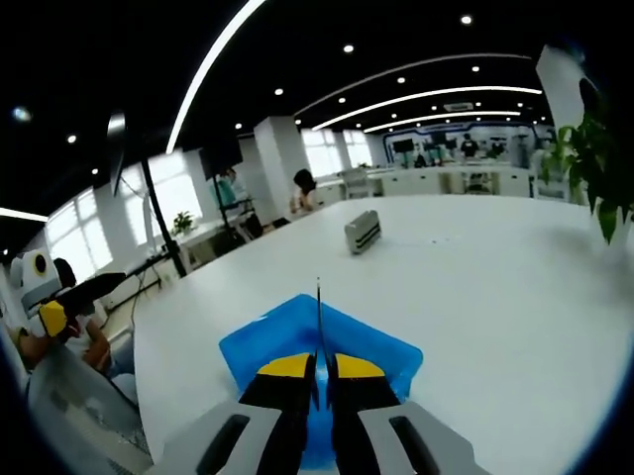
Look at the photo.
The 3D distance between the spot at (480, 367) and the container located at (268, 340) comes to 0.23 m.
The spot at (254, 366) is at a depth of 0.21 m.
Looking through the camera, the spot at (338, 124) is about 5.42 m away.
The distance separating the spot at (434, 180) and the spot at (471, 144) is roughly 3.19 m.
Straight-line distance, the spot at (338, 124) to the spot at (315, 140): 1.04 m.
Of the two, the spot at (315, 140) and the container located at (268, 340), the farther is the spot at (315, 140).
Relative to the camera, the spot at (434, 180) sits at a depth of 2.09 m.
